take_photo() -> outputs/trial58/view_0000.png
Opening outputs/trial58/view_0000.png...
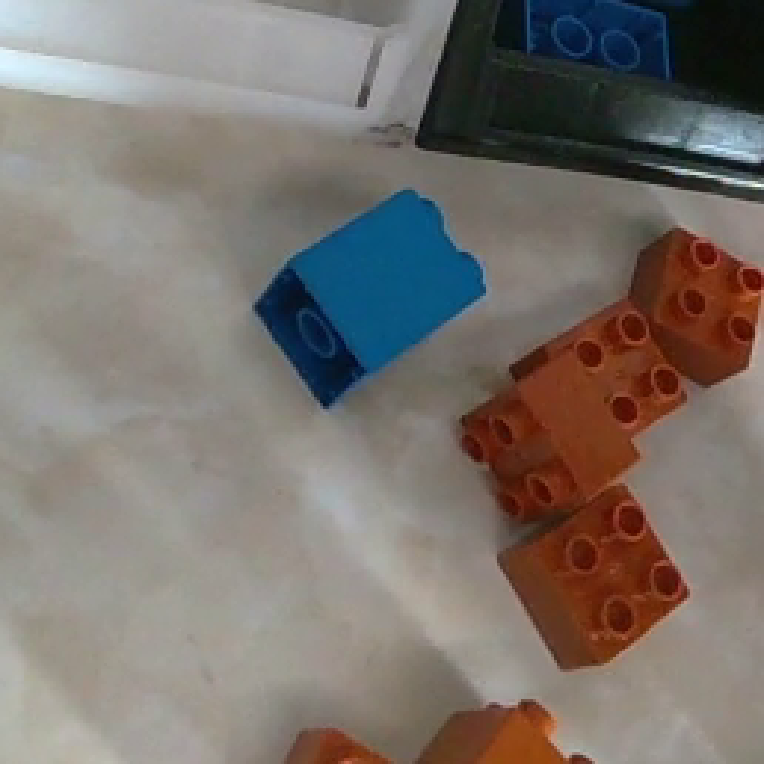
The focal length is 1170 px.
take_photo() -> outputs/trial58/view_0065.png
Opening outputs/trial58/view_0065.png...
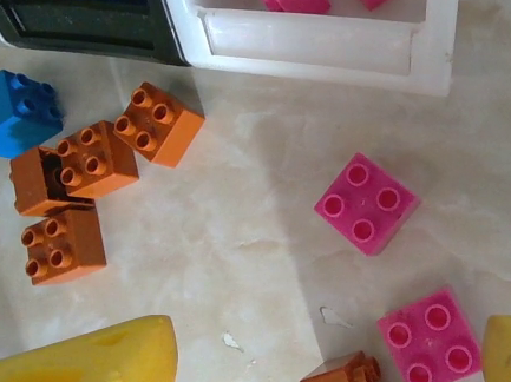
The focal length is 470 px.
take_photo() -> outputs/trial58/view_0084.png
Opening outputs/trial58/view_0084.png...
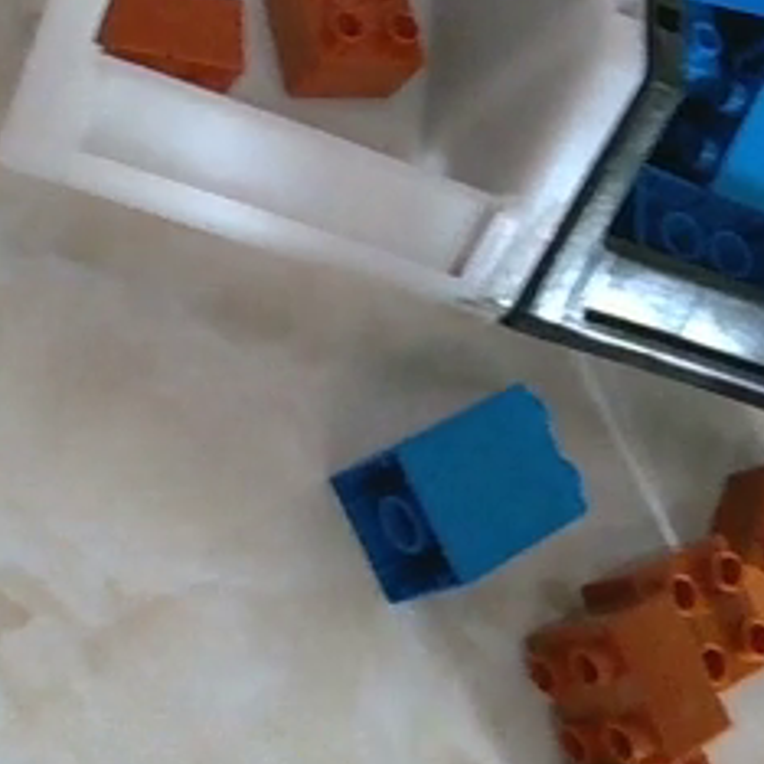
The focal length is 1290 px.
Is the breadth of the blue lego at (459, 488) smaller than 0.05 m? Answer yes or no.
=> yes
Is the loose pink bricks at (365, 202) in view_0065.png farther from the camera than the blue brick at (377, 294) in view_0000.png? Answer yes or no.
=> no
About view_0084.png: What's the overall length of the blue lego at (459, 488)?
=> 0.049 m
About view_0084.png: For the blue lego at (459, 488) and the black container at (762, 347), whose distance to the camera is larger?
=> the black container
